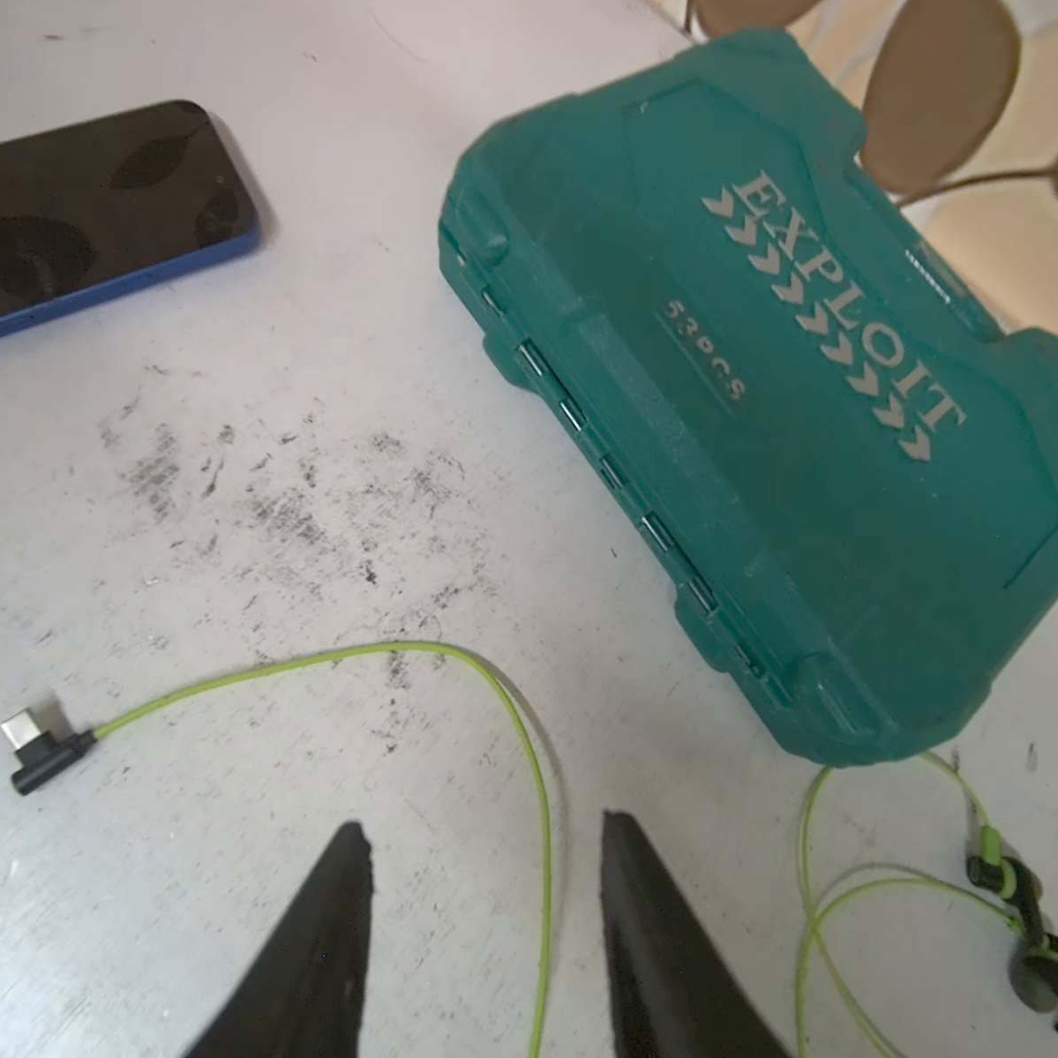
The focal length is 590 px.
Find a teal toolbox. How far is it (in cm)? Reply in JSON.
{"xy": [874, 468], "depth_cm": 20.5}
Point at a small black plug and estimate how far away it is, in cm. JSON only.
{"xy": [50, 754], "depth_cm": 17.3}
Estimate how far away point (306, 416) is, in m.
0.227
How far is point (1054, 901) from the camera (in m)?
0.228
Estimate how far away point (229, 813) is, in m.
0.182
